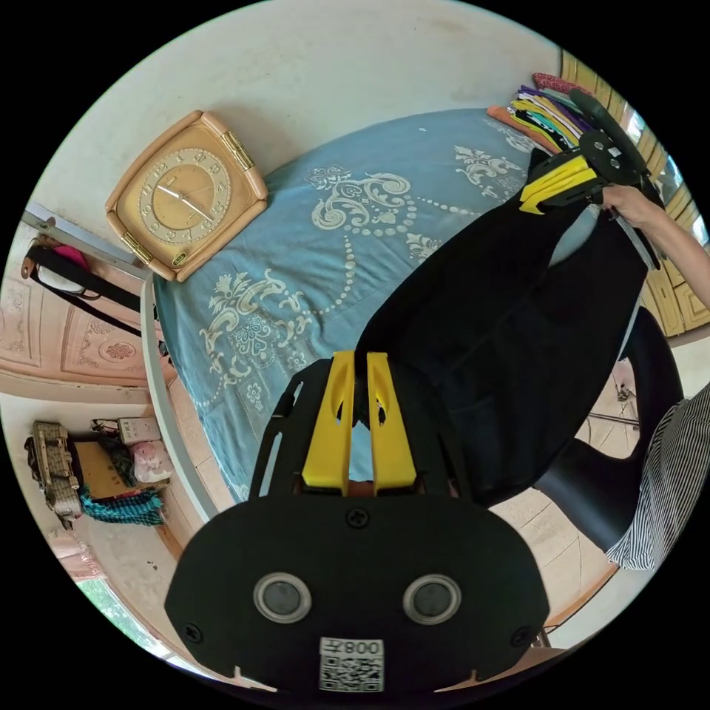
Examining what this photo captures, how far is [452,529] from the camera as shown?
0.139ft

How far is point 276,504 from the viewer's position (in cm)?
4.9

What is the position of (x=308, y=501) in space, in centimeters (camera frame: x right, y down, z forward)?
(-1.5, 4.0, 5.1)

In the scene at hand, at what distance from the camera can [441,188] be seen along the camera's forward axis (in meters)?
0.384

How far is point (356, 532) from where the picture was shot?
0.044 m

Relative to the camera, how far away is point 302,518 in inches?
1.82

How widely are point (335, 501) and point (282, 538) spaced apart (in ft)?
0.061

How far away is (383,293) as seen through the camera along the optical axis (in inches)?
13.80

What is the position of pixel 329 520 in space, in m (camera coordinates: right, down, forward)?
(-0.008, 0.043, 0.046)

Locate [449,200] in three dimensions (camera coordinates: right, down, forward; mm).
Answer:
(220, -393, 389)

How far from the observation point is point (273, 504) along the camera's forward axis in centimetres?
4.9

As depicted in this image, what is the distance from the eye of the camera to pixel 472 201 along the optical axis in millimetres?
411

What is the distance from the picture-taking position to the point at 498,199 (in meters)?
0.441

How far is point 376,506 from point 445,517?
2.0 centimetres
